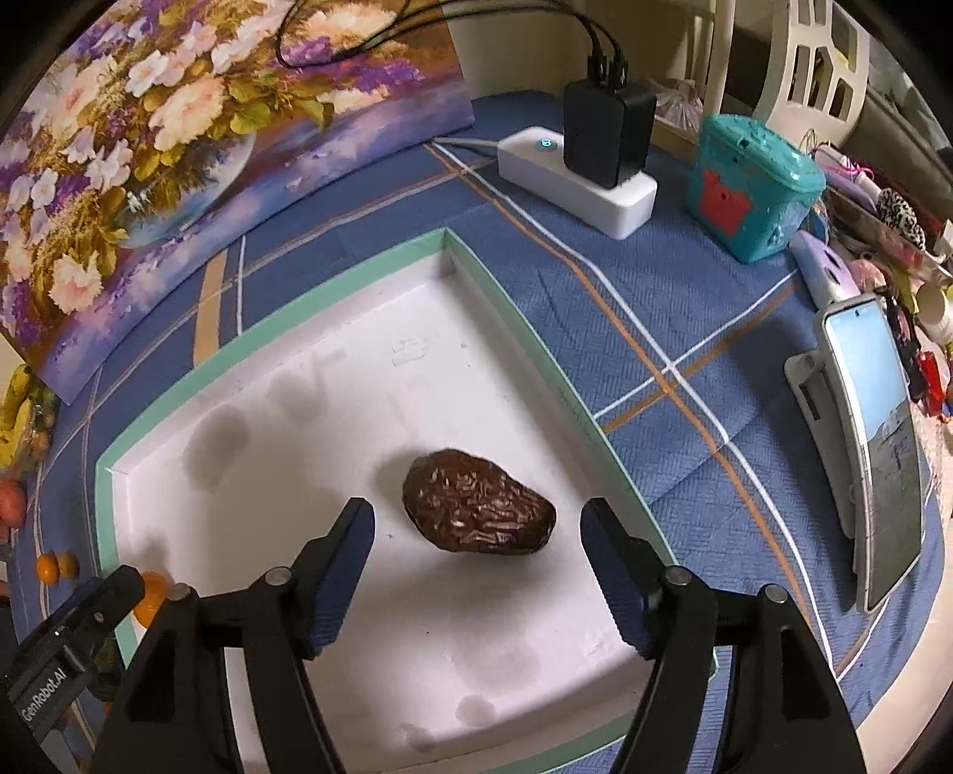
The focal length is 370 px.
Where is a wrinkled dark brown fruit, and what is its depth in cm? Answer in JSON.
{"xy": [464, 503], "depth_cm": 11.8}
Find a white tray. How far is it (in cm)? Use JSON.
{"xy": [461, 662], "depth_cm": 12.1}
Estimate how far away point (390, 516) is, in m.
0.15
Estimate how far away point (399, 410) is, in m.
0.17
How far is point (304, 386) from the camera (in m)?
0.18
